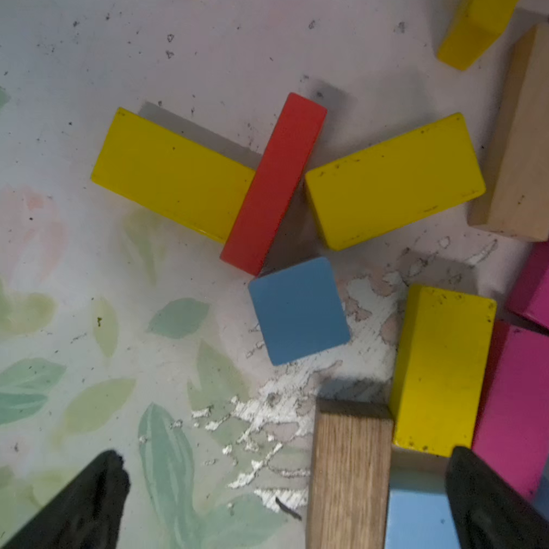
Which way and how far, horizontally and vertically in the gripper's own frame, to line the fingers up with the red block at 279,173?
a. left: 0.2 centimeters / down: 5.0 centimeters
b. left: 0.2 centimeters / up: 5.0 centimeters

b

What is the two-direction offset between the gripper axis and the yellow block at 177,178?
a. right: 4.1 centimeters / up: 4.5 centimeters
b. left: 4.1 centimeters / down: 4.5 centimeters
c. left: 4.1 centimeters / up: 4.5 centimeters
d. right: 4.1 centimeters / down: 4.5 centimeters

c

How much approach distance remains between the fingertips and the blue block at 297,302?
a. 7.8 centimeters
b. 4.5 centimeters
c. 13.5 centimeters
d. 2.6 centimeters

b

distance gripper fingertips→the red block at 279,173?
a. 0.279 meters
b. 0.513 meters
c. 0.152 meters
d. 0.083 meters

d

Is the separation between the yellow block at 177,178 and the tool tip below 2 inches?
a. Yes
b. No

b

